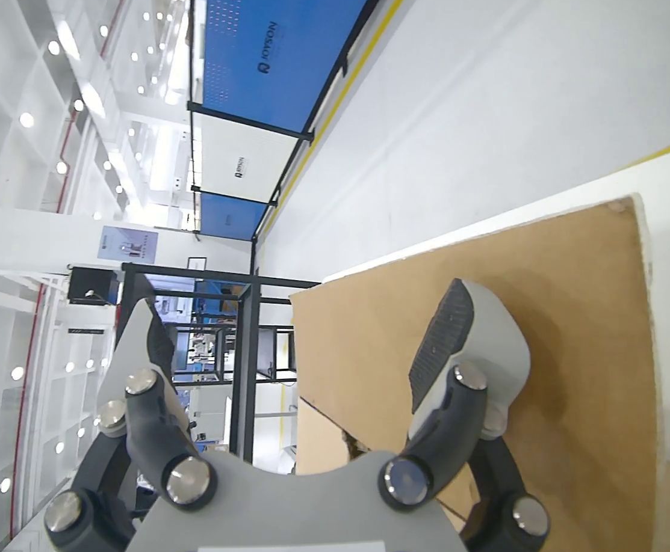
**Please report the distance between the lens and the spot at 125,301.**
~0.68 metres

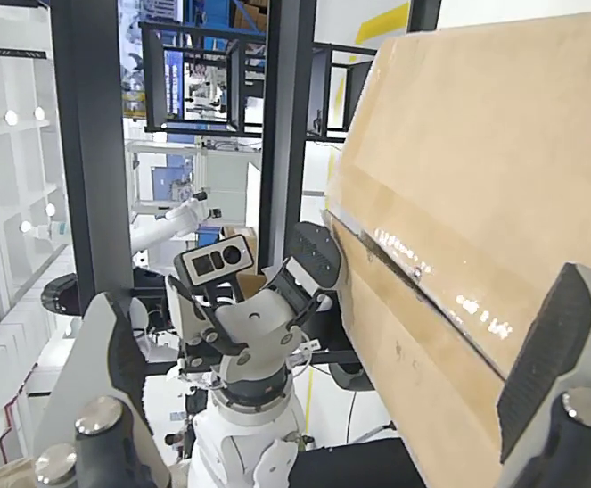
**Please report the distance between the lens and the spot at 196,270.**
~0.38 metres

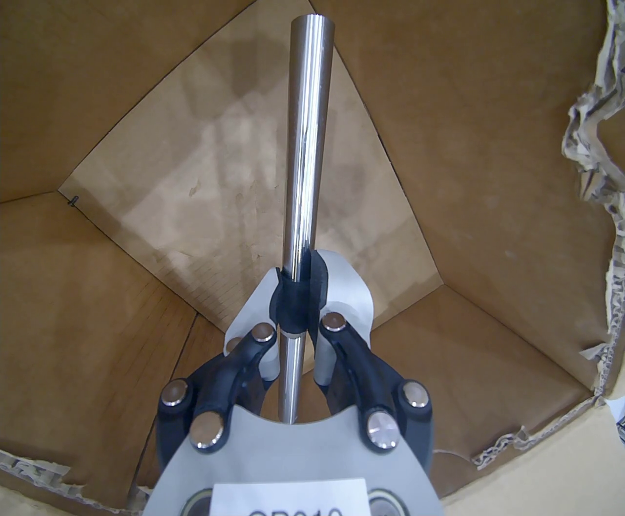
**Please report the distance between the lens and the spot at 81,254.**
~0.15 metres

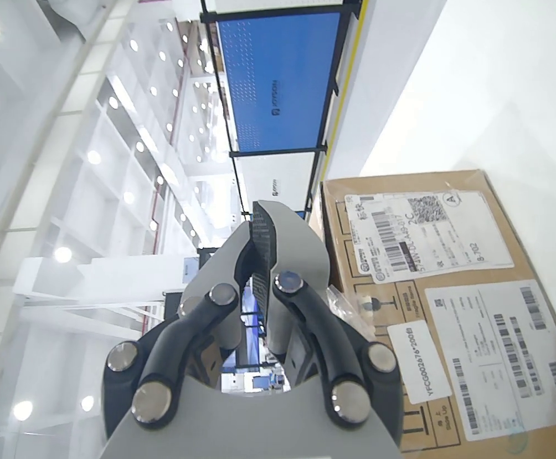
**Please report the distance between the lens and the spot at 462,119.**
~0.28 metres

